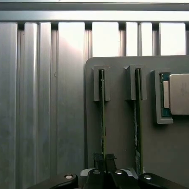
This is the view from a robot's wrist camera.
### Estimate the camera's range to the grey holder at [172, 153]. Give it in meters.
Approximately 0.181m.

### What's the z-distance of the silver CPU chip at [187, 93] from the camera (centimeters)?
Approximately 16.9cm.

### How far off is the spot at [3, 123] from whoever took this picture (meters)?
The depth is 0.189m.

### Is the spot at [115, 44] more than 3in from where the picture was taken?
Yep

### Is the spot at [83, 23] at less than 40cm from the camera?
Yep

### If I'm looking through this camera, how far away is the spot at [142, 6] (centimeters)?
It's 19.7cm away.

